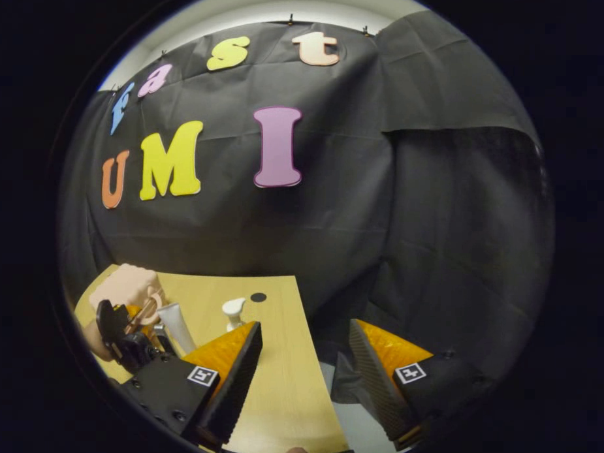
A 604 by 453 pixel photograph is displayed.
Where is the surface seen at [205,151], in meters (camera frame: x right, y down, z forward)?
(-0.336, -0.309, 0.659)

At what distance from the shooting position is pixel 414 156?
25.99 inches

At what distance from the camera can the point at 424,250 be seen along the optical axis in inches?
26.21

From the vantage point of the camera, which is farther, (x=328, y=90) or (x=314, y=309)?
(x=314, y=309)

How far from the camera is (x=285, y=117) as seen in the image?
2.178 feet

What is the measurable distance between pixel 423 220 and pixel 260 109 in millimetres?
715

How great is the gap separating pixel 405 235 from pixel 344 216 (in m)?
0.248

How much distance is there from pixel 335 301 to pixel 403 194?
1.929ft

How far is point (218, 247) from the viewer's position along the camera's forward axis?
2.476 feet

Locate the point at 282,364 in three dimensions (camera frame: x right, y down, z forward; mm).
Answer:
(-47, 363, 401)

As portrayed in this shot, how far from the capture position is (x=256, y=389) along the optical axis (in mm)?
316

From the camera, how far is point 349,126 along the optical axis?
28.39 inches

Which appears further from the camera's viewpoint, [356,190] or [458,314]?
[356,190]

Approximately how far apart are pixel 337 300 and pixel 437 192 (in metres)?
0.656

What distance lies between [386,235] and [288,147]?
21.52 inches

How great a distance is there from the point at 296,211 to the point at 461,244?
1.899ft

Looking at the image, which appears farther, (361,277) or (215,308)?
(361,277)

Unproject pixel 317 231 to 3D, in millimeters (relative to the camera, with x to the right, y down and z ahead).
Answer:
(59, 19, 798)

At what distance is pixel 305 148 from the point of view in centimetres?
70.9

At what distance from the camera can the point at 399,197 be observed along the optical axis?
0.752 metres

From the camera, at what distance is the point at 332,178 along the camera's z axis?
758 mm
